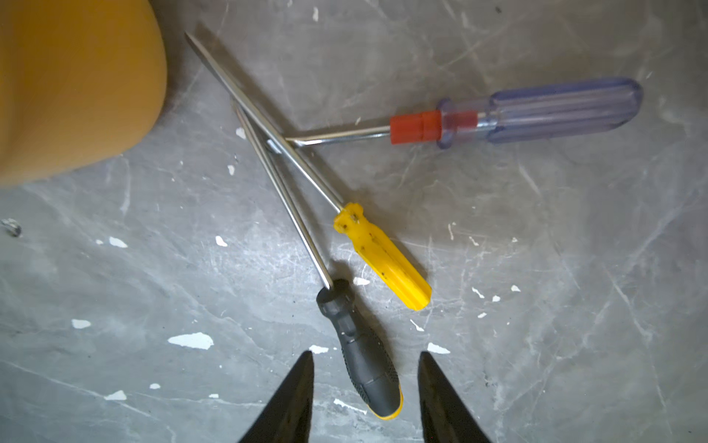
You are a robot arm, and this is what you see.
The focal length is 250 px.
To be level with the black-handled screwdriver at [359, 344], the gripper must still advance 3.2 cm.
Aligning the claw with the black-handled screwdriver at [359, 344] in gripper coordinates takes 0.1 cm right and 3.0 cm down.
